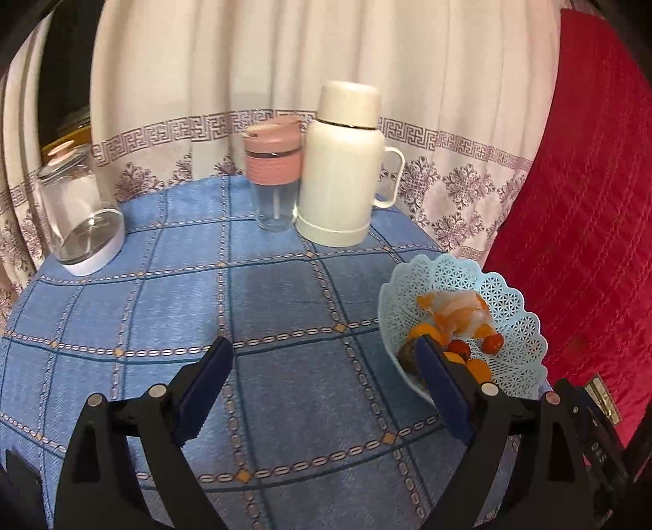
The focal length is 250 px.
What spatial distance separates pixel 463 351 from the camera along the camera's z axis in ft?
0.72

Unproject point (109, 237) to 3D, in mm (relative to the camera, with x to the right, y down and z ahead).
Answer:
(-346, -51, 292)

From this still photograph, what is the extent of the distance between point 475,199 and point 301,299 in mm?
668

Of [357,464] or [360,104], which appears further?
[360,104]

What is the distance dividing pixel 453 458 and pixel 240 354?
0.23 metres

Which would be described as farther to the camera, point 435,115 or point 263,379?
point 435,115

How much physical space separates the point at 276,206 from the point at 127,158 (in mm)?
357

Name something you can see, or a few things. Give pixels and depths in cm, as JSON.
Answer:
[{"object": "basket", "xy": [517, 327], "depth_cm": 23.9}, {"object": "fruits", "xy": [459, 321], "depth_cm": 23.1}]

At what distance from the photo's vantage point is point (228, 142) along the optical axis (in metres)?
0.41

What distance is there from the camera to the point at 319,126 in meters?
0.30

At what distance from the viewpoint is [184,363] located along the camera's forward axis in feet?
0.68

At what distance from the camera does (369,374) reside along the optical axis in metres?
0.23

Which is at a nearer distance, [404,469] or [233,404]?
[404,469]

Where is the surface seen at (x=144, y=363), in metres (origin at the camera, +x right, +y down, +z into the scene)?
(-0.182, 0.097, 0.193)

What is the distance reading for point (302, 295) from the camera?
0.29m

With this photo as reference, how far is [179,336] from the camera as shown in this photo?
8.91 inches

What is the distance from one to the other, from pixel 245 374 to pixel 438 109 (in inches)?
23.94

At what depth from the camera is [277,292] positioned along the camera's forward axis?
0.29 metres
